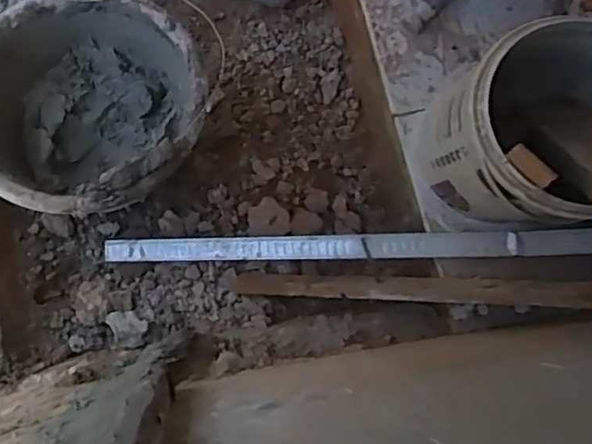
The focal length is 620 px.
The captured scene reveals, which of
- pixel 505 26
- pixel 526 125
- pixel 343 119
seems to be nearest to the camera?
pixel 526 125

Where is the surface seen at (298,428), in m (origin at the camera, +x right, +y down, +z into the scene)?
(-0.001, 0.150, 0.483)

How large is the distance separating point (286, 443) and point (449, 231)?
392mm

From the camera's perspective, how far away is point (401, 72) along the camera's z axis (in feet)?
2.561

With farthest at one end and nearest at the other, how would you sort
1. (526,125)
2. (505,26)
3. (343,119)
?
(343,119), (505,26), (526,125)

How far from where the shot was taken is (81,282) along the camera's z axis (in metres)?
0.829

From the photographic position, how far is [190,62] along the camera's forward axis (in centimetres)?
69.2

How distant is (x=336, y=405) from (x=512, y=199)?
0.252 m

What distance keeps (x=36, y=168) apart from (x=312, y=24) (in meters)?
0.446

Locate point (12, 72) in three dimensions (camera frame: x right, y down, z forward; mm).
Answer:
(-354, -185, 712)

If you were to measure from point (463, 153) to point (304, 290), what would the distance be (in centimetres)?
24.6

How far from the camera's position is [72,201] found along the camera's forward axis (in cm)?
63.6

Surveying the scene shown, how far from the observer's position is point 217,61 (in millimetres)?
895

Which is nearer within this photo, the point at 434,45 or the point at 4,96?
the point at 4,96

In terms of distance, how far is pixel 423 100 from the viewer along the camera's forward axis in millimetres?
777

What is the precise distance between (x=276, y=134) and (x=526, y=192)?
386mm

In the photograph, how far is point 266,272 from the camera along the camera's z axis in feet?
2.770

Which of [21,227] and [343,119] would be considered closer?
[21,227]

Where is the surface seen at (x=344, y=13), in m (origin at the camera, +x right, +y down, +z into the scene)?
(0.066, -0.288, 0.848)

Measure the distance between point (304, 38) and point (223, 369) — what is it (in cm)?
47.6

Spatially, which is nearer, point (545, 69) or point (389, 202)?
point (545, 69)

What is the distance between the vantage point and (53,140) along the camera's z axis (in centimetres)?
75.6

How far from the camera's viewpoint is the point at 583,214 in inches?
23.13
